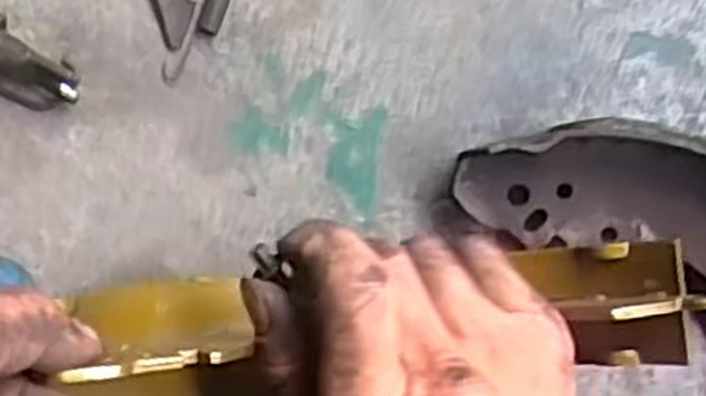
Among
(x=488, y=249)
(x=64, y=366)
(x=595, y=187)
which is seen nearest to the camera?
(x=64, y=366)

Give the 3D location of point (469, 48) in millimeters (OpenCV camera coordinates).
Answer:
(44, -57, 399)

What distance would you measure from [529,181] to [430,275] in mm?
76

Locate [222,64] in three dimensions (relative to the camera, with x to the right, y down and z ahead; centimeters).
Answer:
(-5.0, -5.1, 39.1)

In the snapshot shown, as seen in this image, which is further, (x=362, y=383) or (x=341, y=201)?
(x=341, y=201)

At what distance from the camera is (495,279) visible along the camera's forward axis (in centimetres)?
33.2

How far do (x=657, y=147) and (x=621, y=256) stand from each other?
4.5cm

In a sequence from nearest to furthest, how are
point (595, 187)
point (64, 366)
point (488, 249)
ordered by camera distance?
point (64, 366), point (488, 249), point (595, 187)

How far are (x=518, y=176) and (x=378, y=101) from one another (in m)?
0.06

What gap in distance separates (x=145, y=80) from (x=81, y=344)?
0.14 meters

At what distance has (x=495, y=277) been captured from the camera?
0.33m

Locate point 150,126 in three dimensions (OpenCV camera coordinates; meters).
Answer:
(-0.077, -0.028, 0.389)

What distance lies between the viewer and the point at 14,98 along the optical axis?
0.38m

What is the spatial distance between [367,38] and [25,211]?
14.6 cm

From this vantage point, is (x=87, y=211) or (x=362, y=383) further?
(x=87, y=211)

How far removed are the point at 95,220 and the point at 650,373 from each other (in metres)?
0.22

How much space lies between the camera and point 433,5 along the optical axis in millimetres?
397

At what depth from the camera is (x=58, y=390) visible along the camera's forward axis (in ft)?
0.90

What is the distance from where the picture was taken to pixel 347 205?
1.307ft

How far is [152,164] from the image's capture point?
0.39 meters

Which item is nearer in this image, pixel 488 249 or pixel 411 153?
pixel 488 249

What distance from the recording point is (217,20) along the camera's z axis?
1.266 ft

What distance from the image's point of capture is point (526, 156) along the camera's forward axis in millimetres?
376
